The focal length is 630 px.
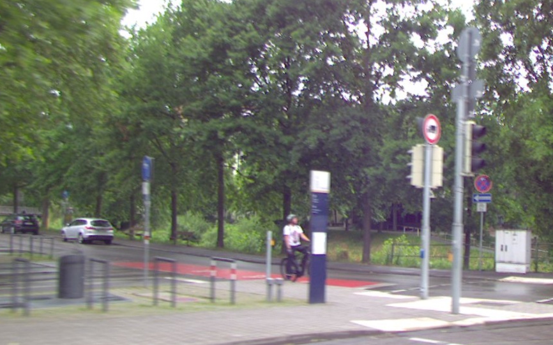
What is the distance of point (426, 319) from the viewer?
31.9ft

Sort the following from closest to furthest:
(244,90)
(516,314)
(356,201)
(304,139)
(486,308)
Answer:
(516,314) < (486,308) < (304,139) < (244,90) < (356,201)

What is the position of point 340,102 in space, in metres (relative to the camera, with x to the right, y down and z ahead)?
(3.00, -3.11, 29.59)

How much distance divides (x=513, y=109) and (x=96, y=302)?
52.2ft

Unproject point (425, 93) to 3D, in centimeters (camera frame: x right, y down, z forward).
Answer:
(633, -323, 2653)

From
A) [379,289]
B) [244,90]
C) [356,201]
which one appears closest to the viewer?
[379,289]

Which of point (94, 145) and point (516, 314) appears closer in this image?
point (516, 314)

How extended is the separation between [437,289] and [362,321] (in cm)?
650

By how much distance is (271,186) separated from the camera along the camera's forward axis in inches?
1250

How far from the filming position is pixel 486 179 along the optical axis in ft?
70.7

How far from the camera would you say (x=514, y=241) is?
20.3 m

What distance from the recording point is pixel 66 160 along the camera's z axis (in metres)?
46.8

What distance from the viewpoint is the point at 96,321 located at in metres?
9.49

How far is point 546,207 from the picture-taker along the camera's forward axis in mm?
20142

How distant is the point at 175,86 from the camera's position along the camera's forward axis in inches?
1308

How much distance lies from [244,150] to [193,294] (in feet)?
41.3

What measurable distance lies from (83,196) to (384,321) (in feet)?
139

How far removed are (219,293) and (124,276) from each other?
18.7ft

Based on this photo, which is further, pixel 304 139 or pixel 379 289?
pixel 304 139

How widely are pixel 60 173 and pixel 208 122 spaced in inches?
888

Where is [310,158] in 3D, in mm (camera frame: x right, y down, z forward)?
(1494, -558, 27198)

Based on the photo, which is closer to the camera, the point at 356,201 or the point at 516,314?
the point at 516,314

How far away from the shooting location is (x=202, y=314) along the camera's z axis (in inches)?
402
